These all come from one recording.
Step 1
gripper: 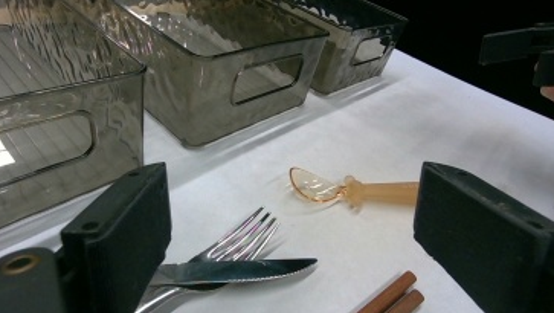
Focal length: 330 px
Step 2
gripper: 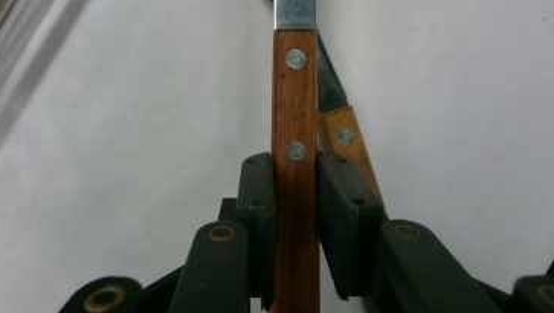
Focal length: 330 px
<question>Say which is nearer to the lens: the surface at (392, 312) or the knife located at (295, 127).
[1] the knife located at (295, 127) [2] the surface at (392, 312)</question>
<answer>[2] the surface at (392, 312)</answer>
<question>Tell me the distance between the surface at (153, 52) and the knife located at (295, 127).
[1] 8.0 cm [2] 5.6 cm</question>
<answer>[1] 8.0 cm</answer>
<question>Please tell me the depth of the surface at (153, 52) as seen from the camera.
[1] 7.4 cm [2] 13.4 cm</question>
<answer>[2] 13.4 cm</answer>
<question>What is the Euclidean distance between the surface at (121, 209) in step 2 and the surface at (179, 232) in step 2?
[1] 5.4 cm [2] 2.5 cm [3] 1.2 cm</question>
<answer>[2] 2.5 cm</answer>
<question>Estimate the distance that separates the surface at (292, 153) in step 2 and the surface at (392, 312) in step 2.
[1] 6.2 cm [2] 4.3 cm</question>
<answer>[2] 4.3 cm</answer>
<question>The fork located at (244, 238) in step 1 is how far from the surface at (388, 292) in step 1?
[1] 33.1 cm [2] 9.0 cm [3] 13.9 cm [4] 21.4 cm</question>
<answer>[2] 9.0 cm</answer>
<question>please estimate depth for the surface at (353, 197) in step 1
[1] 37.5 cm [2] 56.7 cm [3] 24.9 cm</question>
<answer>[3] 24.9 cm</answer>
